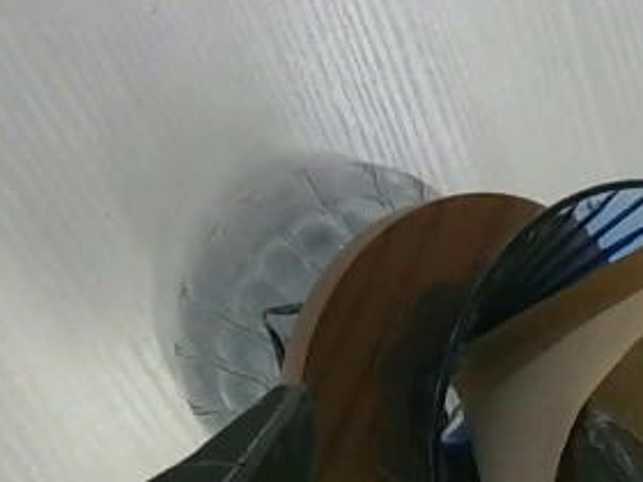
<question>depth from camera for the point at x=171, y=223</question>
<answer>11.4 in</answer>
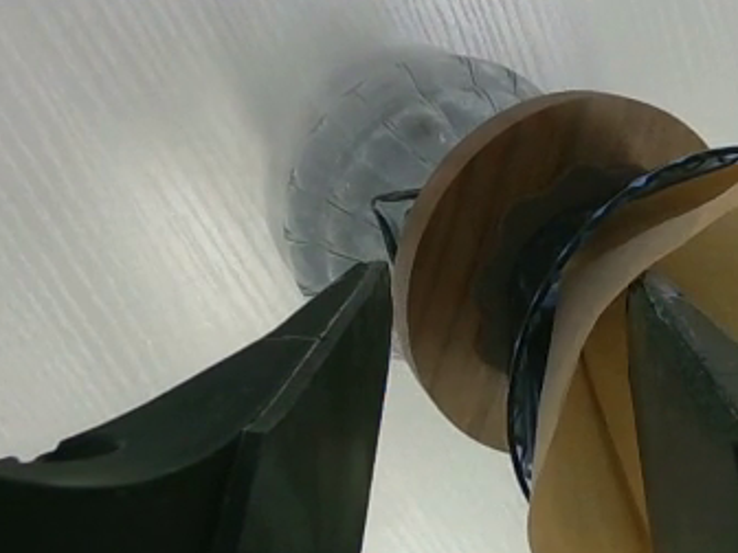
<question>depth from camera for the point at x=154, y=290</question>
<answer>11.7 in</answer>
